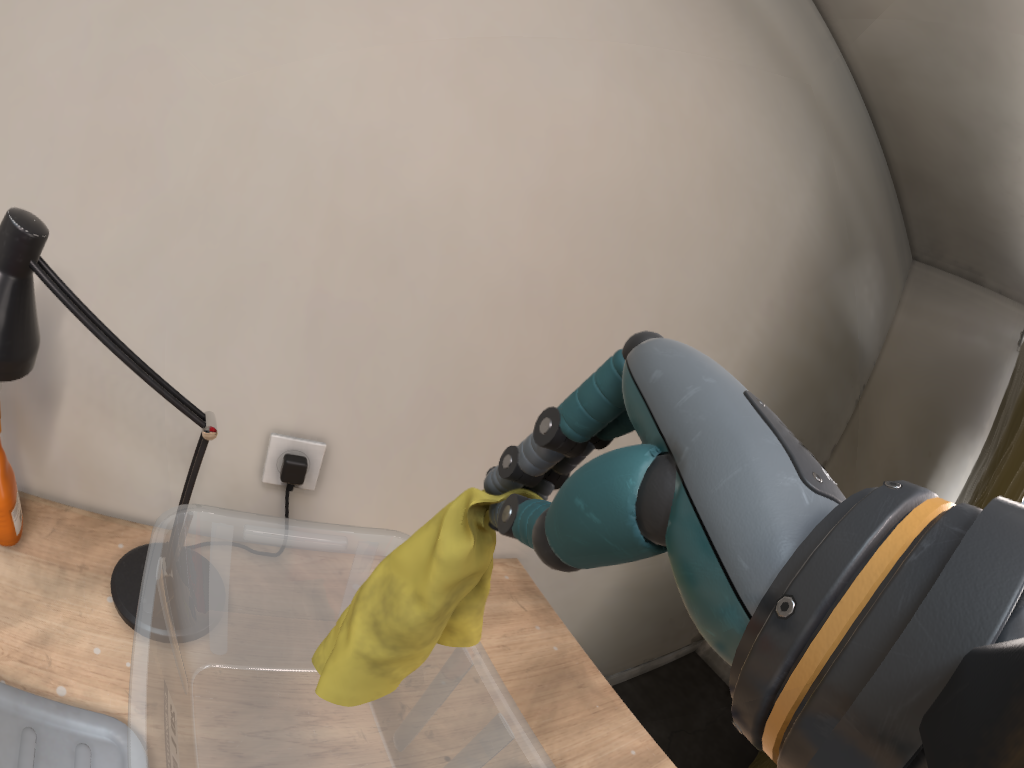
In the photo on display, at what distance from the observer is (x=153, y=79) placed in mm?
297

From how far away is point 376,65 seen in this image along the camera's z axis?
0.417 meters

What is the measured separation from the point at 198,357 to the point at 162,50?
0.388 meters

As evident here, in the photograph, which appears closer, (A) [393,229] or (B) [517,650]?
(A) [393,229]

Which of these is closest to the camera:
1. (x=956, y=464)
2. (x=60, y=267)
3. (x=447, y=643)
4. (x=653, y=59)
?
(x=447, y=643)

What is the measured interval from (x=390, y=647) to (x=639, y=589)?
129.9cm

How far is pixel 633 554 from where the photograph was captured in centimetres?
9.9

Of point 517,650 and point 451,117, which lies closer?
point 451,117

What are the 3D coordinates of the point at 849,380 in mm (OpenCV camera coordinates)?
(1459, -15, 1526)

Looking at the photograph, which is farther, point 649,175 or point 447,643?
point 649,175

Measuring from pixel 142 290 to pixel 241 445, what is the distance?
0.253m

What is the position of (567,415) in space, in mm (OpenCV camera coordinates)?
(20, 11, 155)

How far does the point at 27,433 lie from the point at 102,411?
0.155 m

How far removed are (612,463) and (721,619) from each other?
0.046 m

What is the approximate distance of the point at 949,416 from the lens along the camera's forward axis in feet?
4.296

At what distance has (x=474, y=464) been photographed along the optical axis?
0.740 m

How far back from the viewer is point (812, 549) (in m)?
0.057

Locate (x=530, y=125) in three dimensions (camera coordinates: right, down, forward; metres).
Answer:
(0.025, -0.355, 0.537)

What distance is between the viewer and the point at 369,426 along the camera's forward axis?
620mm

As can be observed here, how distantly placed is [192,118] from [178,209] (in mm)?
108

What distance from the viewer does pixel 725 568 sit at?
0.068 m

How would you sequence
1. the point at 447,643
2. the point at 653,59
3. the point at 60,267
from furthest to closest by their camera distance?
the point at 653,59 → the point at 60,267 → the point at 447,643

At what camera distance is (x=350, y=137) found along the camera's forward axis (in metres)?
0.446
